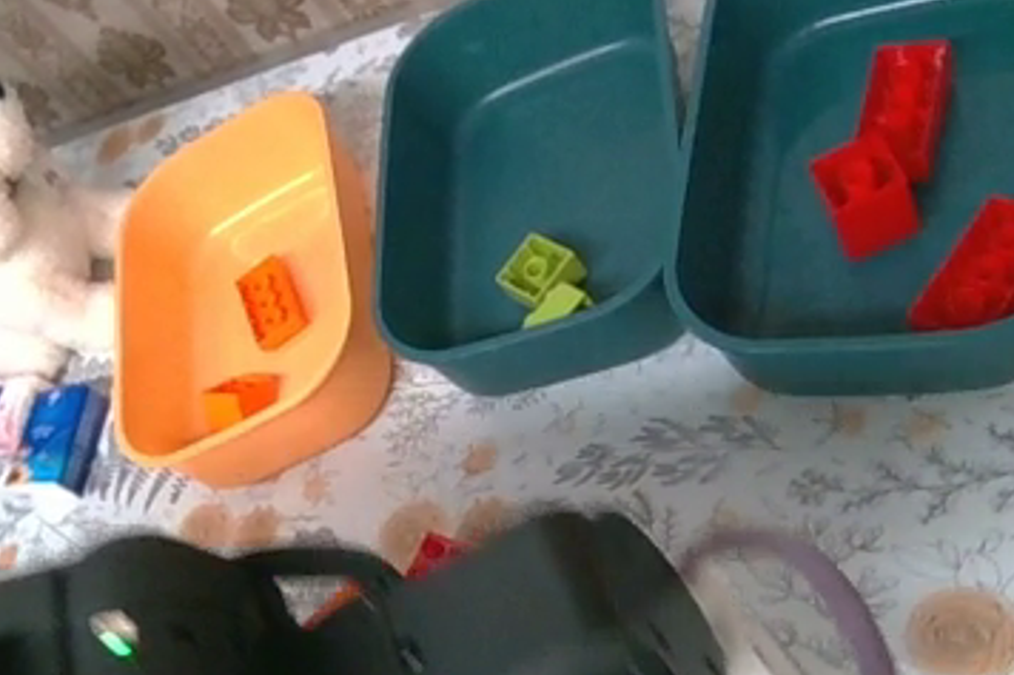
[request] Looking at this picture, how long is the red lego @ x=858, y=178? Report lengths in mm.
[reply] about 48 mm
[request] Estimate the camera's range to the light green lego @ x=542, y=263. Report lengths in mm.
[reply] about 578 mm
